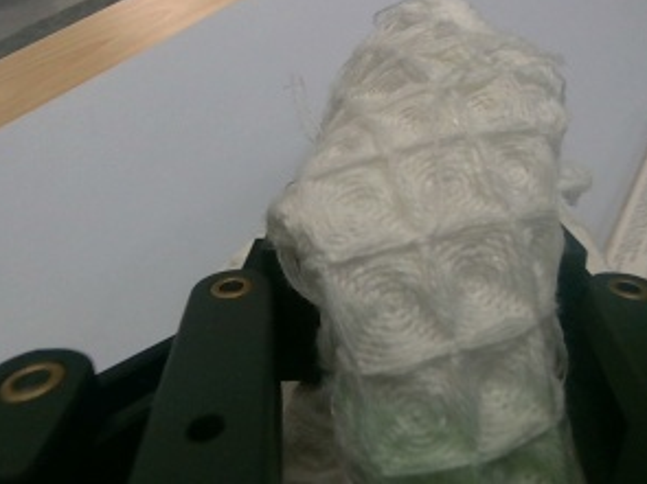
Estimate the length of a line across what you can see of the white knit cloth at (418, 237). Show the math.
Actual size ≈ 4.8 cm
Edges: (273, 241), (560, 235)
Size in the image = sqrt((560 - 273)^2 + (241 - 235)^2) = 287 px
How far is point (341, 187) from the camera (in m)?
0.078
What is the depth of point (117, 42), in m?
0.362
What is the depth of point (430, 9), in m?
0.097
